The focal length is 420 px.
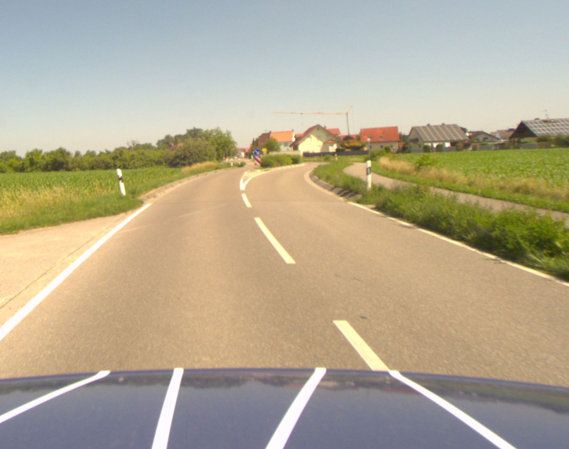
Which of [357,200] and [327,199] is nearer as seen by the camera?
[357,200]

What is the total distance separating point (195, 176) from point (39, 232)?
69.5ft

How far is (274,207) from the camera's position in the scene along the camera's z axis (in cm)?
1248

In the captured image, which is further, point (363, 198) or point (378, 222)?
point (363, 198)

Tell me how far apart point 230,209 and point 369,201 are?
4.20 m

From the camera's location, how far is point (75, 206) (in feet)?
36.6

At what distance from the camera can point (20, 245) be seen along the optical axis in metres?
7.10

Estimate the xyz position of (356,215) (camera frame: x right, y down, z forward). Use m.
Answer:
(1.66, -0.27, 11.43)

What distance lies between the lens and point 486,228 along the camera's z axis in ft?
26.5

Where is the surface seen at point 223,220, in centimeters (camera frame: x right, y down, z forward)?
(-151, -9, 1015)

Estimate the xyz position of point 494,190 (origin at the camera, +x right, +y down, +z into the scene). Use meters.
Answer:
(6.35, -1.19, 15.38)

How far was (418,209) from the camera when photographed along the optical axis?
396 inches

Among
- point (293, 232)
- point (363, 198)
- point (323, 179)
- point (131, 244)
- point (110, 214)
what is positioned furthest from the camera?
point (323, 179)

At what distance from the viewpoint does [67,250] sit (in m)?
6.92

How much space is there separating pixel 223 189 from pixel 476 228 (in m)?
11.8

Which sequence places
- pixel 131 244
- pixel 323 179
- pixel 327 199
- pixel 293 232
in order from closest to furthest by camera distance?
pixel 131 244, pixel 293 232, pixel 327 199, pixel 323 179

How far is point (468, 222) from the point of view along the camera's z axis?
8442mm

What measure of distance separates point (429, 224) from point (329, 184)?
9497 millimetres

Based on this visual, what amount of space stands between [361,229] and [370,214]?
7.61 feet

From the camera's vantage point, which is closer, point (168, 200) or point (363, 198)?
point (363, 198)

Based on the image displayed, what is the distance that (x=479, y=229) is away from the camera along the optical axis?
26.5 ft

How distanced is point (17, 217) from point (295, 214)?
23.4 feet

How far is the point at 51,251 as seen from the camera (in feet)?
22.2
